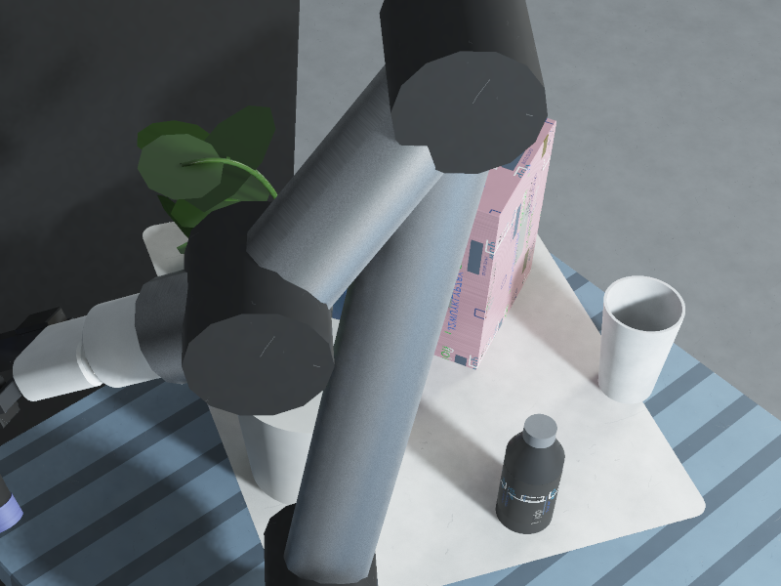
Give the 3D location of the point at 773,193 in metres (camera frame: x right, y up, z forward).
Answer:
(0.720, 0.186, 3.161)

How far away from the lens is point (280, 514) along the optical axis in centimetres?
139.7

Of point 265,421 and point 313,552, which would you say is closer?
point 313,552

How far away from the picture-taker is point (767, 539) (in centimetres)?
159.5

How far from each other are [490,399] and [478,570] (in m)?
0.21

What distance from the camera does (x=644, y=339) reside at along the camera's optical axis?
64.00 inches

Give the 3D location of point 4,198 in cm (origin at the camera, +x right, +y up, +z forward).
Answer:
(-42.6, 10.4, 185.6)

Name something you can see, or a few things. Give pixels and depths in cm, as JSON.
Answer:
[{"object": "cup", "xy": [632, 349], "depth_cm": 164.1}]

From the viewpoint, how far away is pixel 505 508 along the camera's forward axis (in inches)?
61.79

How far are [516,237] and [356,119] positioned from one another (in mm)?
699

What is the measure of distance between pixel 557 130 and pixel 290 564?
2023 mm

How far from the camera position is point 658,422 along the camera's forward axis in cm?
169.2

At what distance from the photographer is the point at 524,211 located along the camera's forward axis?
168.7cm

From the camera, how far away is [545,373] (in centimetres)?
173.0

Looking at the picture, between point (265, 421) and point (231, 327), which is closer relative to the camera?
point (231, 327)

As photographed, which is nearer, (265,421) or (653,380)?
(265,421)

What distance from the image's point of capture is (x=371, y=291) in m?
1.12

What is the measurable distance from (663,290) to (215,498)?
1.596 feet
